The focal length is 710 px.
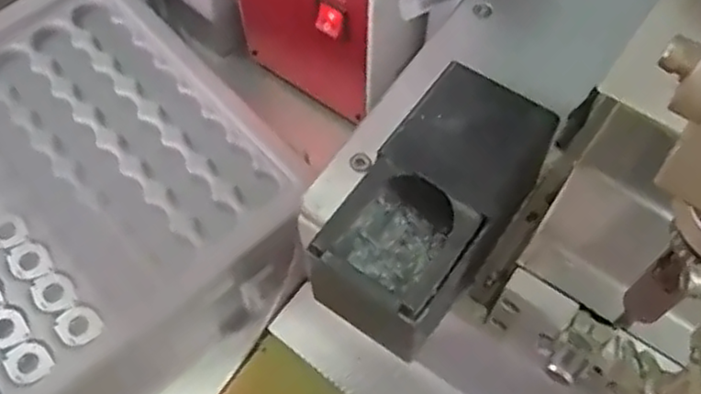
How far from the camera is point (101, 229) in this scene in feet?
1.580

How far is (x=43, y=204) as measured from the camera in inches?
19.22

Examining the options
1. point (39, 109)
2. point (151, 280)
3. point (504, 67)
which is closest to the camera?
point (504, 67)

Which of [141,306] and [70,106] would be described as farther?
[70,106]

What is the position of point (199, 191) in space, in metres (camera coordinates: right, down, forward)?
(-0.104, -0.003, 0.492)

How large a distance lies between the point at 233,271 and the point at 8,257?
148mm

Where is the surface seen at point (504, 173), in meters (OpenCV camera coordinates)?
(0.064, -0.010, 0.296)

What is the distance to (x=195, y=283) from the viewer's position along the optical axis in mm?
446

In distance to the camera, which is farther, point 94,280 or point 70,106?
point 70,106

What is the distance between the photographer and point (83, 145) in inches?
20.11

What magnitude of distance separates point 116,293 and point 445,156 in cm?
26.0

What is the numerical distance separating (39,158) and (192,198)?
0.381ft

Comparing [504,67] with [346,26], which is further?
[346,26]

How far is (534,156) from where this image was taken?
301mm

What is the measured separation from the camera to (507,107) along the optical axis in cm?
30.1

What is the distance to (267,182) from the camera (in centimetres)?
49.4

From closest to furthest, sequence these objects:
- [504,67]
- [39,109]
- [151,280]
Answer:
[504,67], [151,280], [39,109]

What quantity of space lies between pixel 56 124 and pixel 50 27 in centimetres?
9.0

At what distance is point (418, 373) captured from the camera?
424 mm

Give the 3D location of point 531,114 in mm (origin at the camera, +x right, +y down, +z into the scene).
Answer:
(76, -34, 298)

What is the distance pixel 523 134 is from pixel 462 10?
0.148 metres

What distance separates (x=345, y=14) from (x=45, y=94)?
236mm

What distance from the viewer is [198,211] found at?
48.6cm
